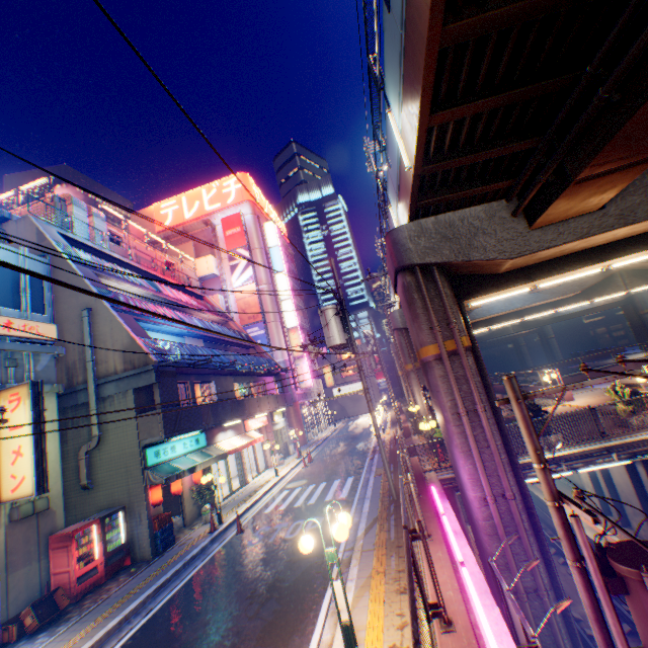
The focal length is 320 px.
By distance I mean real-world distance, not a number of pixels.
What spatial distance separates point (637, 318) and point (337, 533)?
5406cm

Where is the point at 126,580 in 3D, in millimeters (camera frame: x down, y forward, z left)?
(8677, 10953, 6692)

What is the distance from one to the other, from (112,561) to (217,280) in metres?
30.2

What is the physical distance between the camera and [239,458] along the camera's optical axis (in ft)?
70.2

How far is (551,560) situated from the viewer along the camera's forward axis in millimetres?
9898

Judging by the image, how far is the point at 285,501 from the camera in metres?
16.1

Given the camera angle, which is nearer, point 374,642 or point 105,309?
point 374,642

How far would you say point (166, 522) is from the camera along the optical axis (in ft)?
43.8

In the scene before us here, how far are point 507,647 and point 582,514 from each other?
2.29m

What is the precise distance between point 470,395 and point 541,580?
17.0ft

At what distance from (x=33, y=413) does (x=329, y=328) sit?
987cm

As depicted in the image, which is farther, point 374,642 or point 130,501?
point 130,501

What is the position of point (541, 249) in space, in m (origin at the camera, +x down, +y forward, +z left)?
(-2.31, 10.08, -6.76)

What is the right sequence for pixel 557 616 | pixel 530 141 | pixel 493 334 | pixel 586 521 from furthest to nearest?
pixel 493 334 → pixel 586 521 → pixel 557 616 → pixel 530 141

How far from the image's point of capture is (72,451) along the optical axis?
1383 cm

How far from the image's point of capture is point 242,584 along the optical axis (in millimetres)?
9195

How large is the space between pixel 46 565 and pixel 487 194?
1884cm

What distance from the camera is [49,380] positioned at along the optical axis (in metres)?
12.2

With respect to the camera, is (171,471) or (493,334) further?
(493,334)

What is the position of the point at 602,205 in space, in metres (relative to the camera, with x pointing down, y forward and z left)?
(-3.65, 9.94, -8.56)

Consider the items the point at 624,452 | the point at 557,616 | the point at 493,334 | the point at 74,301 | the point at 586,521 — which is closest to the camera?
the point at 557,616

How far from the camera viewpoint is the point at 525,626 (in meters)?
5.69

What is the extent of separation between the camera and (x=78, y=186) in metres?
7.52
